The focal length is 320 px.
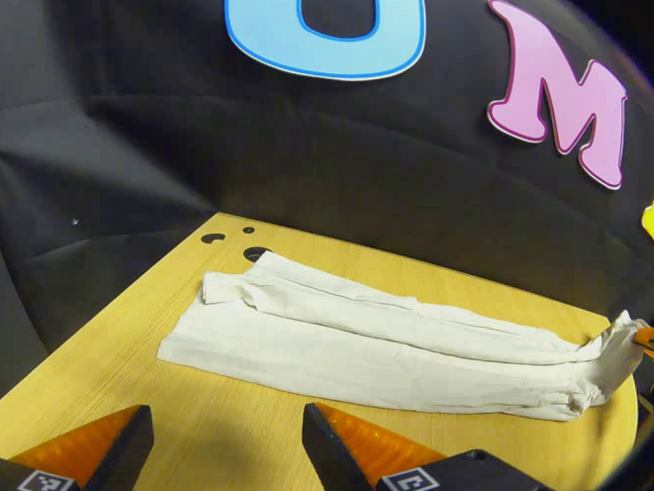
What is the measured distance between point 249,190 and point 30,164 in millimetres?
440

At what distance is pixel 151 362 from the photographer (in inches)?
10.70

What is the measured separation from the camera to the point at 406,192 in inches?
20.30

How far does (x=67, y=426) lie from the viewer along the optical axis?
0.544ft

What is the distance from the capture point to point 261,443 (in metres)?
0.226

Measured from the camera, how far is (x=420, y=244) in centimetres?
58.7

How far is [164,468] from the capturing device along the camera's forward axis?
17.3 cm

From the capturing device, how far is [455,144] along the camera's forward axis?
43.7 cm

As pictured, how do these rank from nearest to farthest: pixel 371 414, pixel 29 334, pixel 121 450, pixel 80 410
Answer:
pixel 121 450, pixel 80 410, pixel 371 414, pixel 29 334

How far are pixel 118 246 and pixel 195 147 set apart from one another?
0.302m

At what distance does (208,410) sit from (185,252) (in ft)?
1.067

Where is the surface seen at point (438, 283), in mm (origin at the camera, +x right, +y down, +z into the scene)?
(215, 75, 570)

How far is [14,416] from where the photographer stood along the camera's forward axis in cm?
14.1

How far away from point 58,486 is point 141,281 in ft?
1.331

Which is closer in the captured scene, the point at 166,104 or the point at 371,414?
the point at 371,414

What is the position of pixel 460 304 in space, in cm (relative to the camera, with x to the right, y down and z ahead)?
(24.4, 10.8, 52.1)

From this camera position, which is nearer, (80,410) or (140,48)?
(80,410)

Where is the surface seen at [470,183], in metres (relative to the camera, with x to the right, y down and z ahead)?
(0.243, -0.114, 0.477)

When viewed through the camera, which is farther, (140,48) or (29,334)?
(29,334)

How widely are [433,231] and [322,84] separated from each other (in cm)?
32.9

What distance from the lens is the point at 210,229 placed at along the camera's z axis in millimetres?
581

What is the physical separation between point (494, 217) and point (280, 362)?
441mm

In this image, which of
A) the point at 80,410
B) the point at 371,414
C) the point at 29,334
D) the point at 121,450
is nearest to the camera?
the point at 121,450
